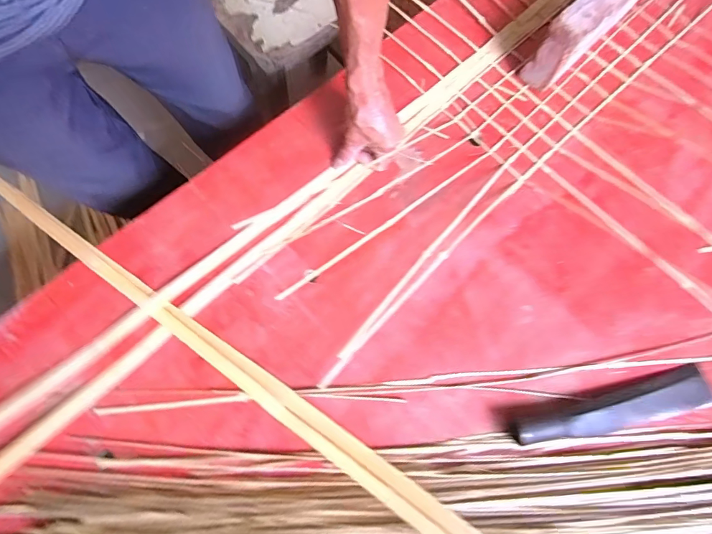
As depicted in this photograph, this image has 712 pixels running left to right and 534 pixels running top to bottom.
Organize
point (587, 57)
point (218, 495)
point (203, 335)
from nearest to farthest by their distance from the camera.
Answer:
point (218, 495) → point (203, 335) → point (587, 57)

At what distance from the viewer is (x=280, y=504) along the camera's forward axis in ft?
1.473

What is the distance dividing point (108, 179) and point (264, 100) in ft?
1.314

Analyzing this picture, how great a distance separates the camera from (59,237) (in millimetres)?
509

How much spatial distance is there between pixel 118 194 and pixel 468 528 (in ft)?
2.170

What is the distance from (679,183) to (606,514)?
46.6 cm

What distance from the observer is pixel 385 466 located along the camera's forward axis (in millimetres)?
462

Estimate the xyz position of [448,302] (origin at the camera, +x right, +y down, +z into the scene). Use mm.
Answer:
(125, 48, 554)

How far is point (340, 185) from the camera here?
582 millimetres

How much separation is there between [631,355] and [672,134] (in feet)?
1.198

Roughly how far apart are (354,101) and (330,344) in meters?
0.313

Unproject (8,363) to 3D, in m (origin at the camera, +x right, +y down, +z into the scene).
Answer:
(-0.437, 0.121, 0.476)

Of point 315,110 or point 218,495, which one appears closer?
point 218,495

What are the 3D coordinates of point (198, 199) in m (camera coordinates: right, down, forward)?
(-0.224, -0.095, 0.554)

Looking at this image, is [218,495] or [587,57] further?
[587,57]

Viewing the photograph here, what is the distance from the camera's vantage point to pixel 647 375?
0.546 meters

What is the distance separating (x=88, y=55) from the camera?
1.422 feet

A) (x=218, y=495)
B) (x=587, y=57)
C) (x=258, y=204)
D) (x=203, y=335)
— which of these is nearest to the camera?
(x=218, y=495)

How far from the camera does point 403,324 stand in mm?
548

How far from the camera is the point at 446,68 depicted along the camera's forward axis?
66.5 cm

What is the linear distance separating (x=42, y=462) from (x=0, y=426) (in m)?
0.067

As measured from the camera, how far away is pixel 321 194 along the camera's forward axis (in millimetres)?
576

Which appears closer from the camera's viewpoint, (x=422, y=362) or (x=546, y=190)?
(x=422, y=362)
